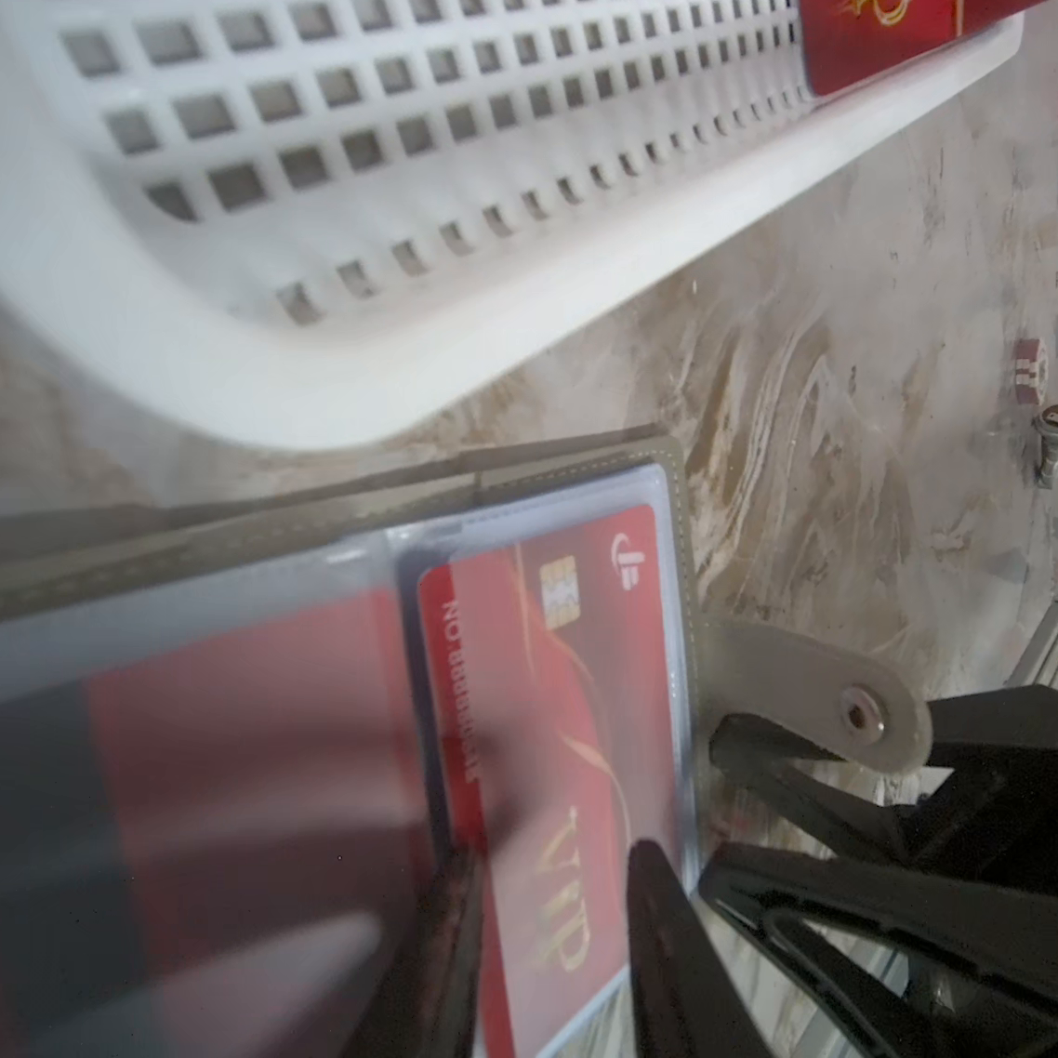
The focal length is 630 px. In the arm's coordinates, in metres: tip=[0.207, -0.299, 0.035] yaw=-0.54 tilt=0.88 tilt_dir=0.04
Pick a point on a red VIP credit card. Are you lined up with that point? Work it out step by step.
Red VIP credit card: at (562, 715)
Going straight down, the gripper lands at: (492, 840)
Offset right in the picture ≈ 0.016 m
Offset up in the picture ≈ 0.016 m
Picture right, in the arm's axes = (cos(yaw), sin(yaw)) = (cos(-0.54), sin(-0.54)) = (0.858, -0.514)
Picture up, in the arm's axes = (-sin(yaw), cos(yaw)) = (0.514, 0.858)
Move = offset right * picture right + offset up * picture up = 0.016 * (0.858, -0.514) + 0.016 * (0.514, 0.858) = (0.022, 0.006) m
Target = tip + move = (0.207, -0.299) + (0.022, 0.006) = (0.229, -0.293) m
Length of the move = sqrt(0.022^2 + 0.006^2) = 0.023 m
Lined up (within 0.02 m)? 0.023 >= 0.02, so no
